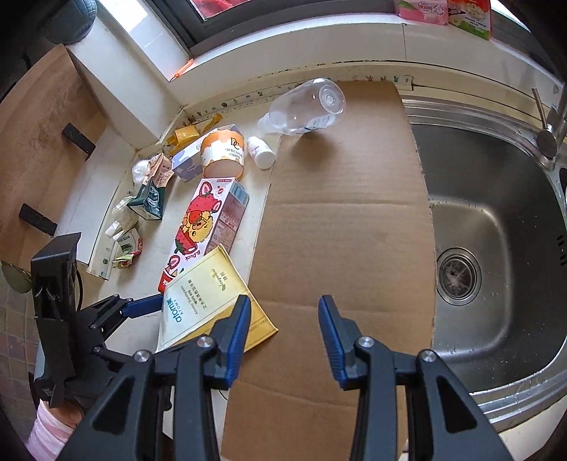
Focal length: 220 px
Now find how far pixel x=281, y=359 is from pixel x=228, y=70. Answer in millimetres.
about 435 millimetres
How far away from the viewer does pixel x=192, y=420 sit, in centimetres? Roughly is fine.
about 4 centimetres
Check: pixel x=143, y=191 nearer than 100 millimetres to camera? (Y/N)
N
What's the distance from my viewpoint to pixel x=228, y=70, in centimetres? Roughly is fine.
about 29 centimetres
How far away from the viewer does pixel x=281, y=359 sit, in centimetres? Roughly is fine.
about 16 centimetres
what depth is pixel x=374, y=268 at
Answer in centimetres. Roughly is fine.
about 16 centimetres
